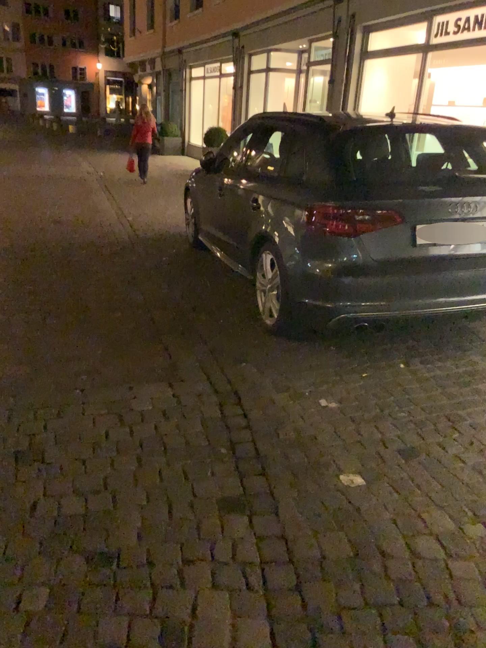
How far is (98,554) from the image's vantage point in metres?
1.73

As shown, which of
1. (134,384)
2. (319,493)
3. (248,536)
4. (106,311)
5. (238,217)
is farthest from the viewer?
(238,217)

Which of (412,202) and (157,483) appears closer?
(157,483)

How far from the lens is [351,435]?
2467mm

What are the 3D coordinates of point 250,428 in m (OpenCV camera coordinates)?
(0.04, 0.52, 2.52)

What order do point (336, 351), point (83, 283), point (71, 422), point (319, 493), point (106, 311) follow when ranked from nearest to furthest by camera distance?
point (319, 493), point (71, 422), point (336, 351), point (106, 311), point (83, 283)

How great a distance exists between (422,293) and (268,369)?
957mm

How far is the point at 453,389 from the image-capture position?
2.88m

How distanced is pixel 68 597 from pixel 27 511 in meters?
0.43

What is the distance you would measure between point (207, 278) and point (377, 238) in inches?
84.3

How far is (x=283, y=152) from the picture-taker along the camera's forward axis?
3.59 m

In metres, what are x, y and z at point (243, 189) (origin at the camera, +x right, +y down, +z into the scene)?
(0.01, -0.93, 3.94)

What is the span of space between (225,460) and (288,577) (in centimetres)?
65

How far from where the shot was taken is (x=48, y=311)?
3.75 meters

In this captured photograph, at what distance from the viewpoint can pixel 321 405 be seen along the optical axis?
272cm

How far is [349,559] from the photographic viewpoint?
1.77 m

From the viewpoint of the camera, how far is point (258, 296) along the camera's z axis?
3797 mm

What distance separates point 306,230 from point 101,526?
190cm

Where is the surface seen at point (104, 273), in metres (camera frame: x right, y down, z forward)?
(-1.22, -0.38, 4.75)

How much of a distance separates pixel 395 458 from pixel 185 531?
975 millimetres

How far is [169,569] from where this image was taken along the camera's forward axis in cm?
169

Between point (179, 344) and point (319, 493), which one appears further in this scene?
point (179, 344)

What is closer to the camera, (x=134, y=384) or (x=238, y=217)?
(x=134, y=384)
